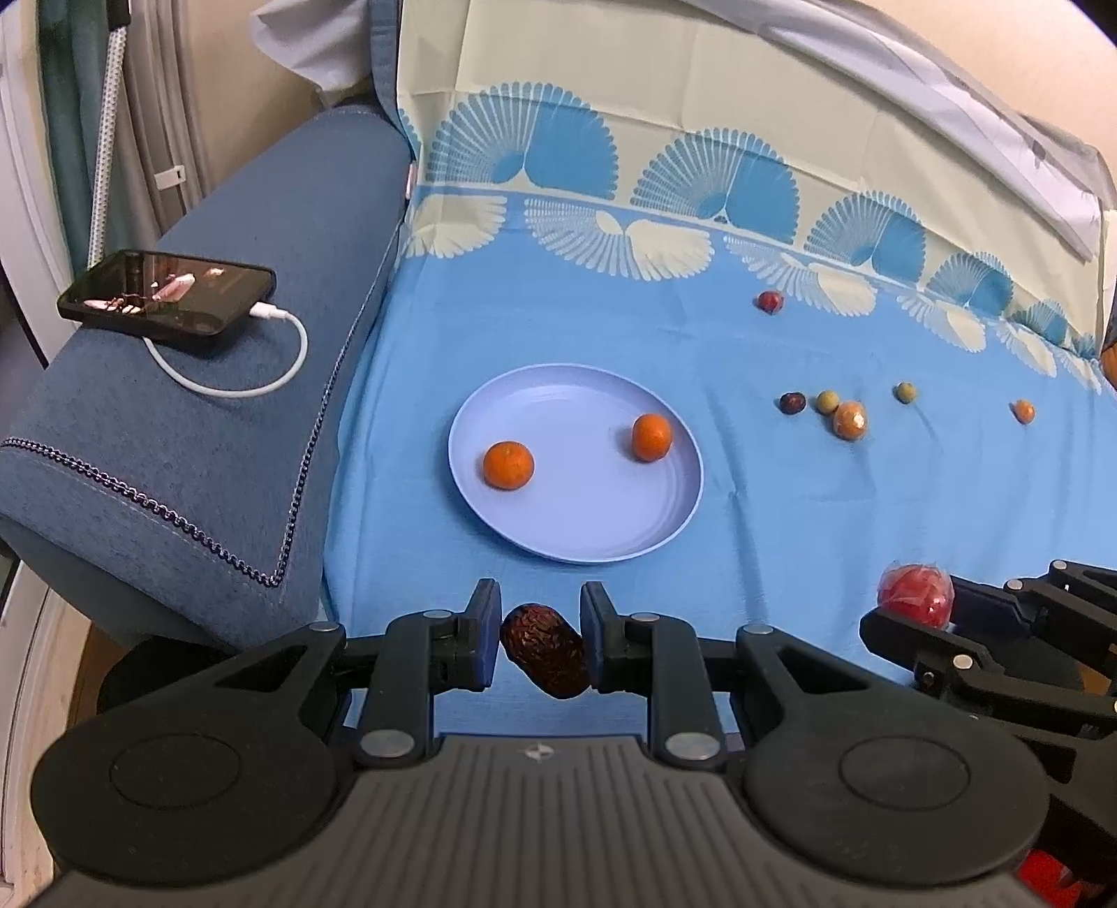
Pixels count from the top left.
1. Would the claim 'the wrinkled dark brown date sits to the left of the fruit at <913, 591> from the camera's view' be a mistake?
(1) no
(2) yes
1
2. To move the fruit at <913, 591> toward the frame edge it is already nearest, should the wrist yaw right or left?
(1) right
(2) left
2
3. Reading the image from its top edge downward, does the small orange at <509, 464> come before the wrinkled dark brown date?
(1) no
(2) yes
2
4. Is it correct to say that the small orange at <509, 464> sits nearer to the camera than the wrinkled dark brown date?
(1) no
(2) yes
1
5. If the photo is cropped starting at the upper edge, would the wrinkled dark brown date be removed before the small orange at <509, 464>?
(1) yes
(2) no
2
